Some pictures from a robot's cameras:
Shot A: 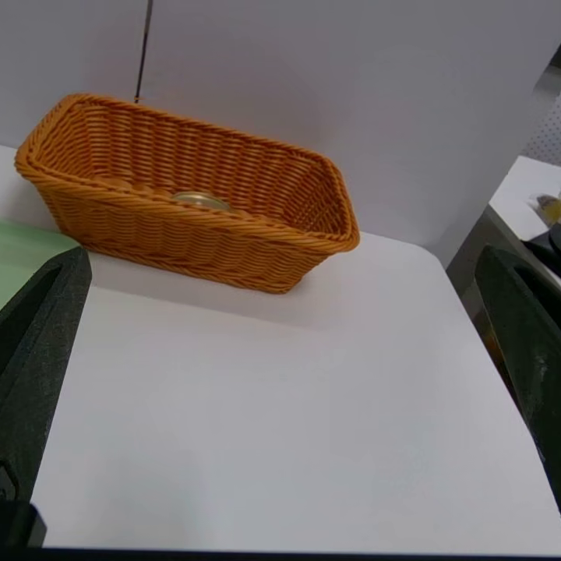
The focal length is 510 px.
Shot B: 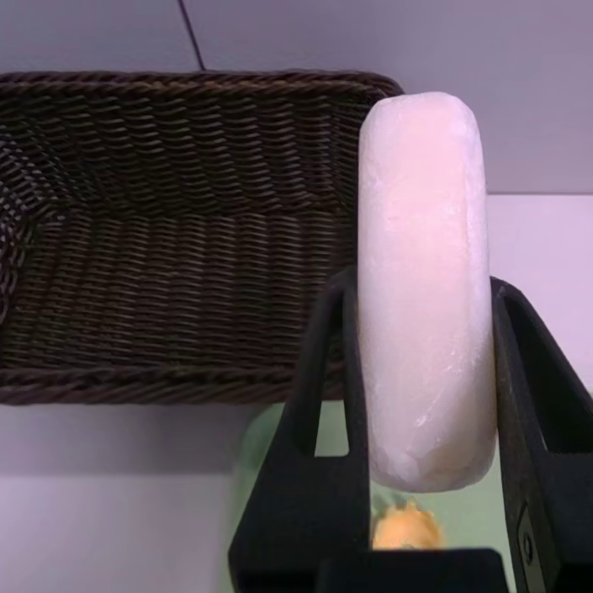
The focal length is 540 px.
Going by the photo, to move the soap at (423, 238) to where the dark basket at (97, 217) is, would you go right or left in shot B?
Left
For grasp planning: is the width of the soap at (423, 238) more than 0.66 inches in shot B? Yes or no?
Yes
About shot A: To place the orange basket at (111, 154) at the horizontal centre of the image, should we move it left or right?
Right
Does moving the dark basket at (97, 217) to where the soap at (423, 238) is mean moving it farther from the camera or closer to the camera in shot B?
Closer
